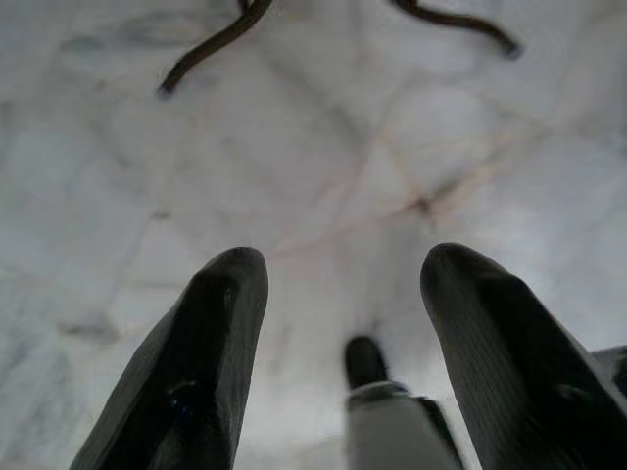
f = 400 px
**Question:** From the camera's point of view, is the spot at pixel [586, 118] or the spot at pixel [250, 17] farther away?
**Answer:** The spot at pixel [586, 118].

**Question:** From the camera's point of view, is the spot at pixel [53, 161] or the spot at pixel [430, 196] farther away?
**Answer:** The spot at pixel [53, 161].

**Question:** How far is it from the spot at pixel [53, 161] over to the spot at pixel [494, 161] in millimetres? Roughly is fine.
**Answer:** Roughly 944 mm.

